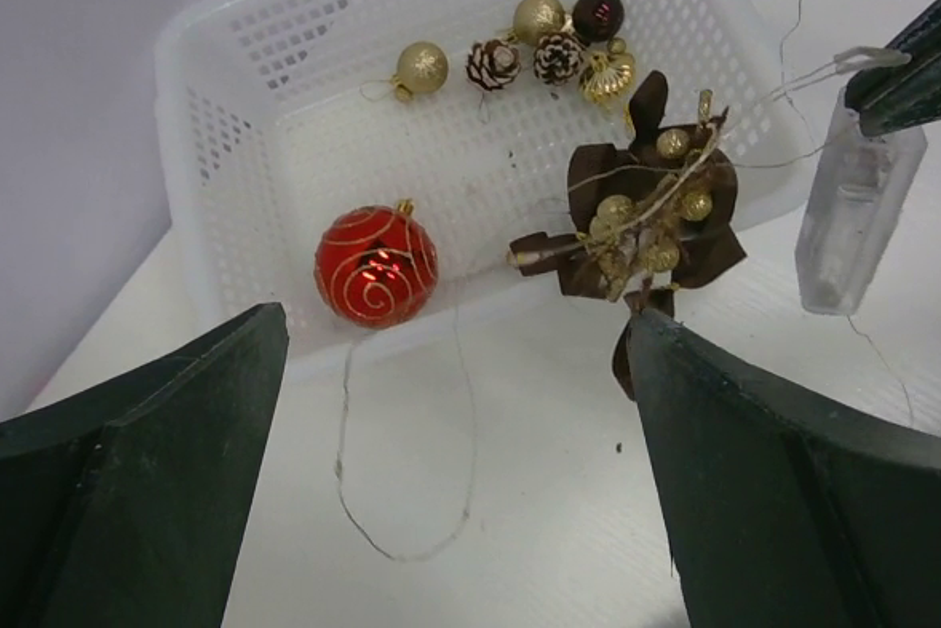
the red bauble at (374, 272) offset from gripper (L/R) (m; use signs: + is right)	-0.05
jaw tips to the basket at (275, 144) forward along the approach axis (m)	0.29
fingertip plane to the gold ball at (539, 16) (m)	0.33
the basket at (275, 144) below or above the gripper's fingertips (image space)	above
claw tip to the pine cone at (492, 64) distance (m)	0.33
